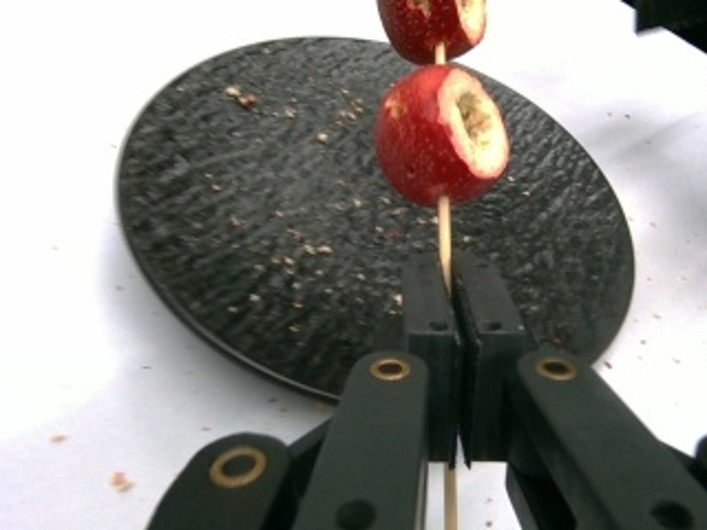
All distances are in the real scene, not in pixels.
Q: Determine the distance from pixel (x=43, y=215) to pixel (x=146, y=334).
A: 6.6 cm
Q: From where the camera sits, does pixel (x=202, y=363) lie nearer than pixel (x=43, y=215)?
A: yep
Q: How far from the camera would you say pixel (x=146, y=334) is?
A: 16.3 cm
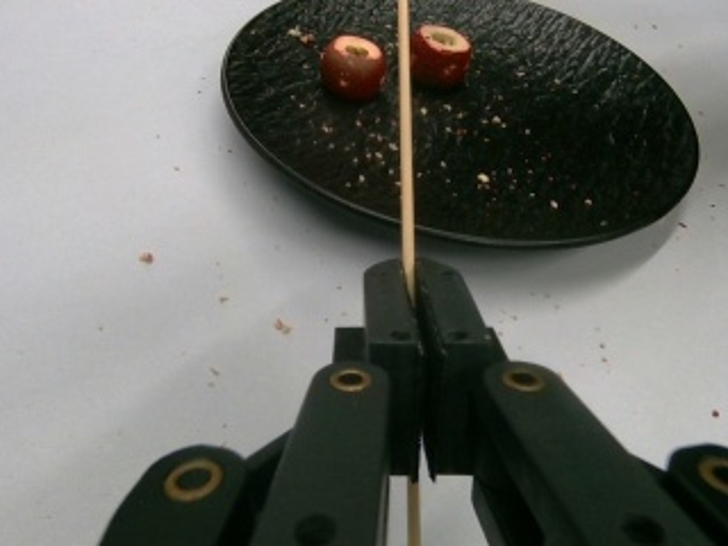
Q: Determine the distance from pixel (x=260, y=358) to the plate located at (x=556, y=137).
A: 16.5 cm
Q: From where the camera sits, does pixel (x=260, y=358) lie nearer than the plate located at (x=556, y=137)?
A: yep
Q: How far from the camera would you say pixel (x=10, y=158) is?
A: 19.4 cm
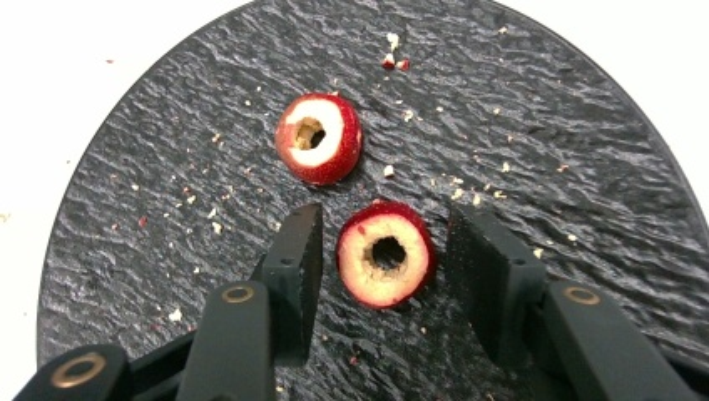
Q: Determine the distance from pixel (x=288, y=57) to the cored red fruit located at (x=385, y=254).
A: 7.9 cm
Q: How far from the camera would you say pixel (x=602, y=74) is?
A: 10.1 cm
